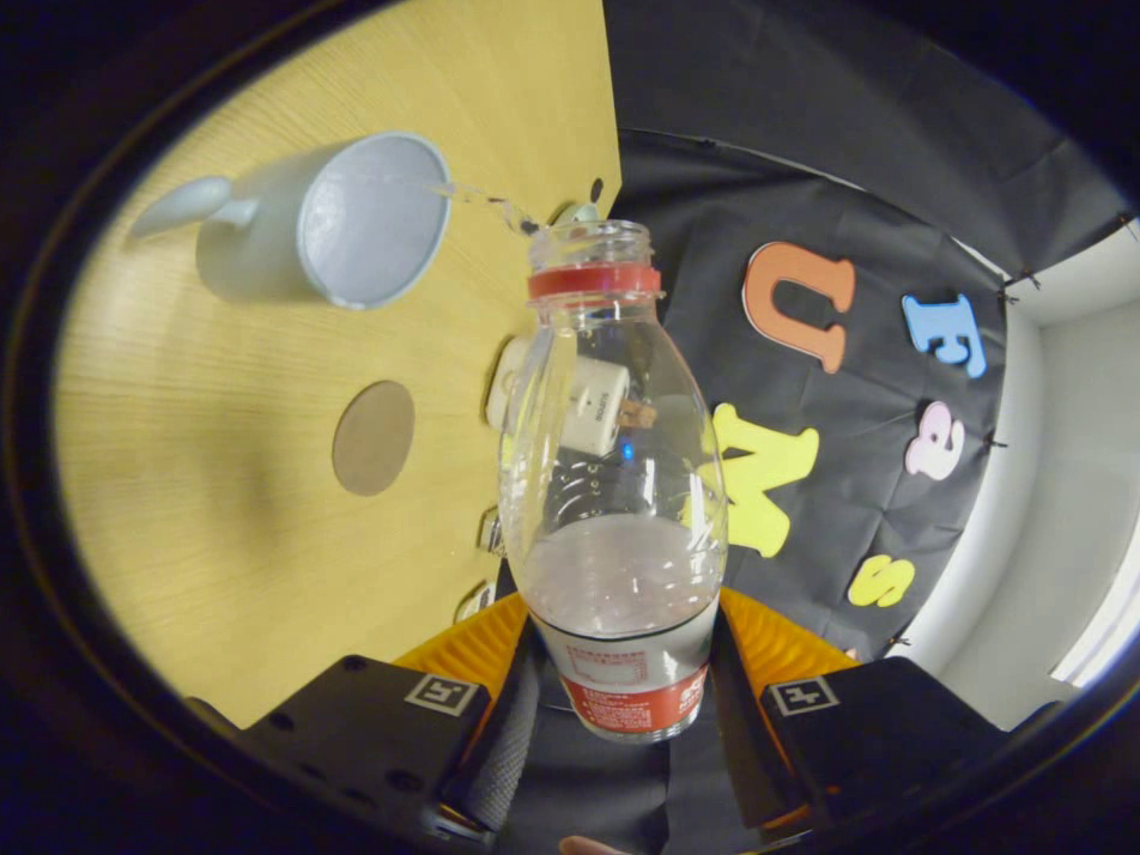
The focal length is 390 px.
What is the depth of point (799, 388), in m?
0.85
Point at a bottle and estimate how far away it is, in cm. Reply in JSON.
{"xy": [611, 505], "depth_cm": 8.5}
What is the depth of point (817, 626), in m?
0.93
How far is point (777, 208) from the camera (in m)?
0.78
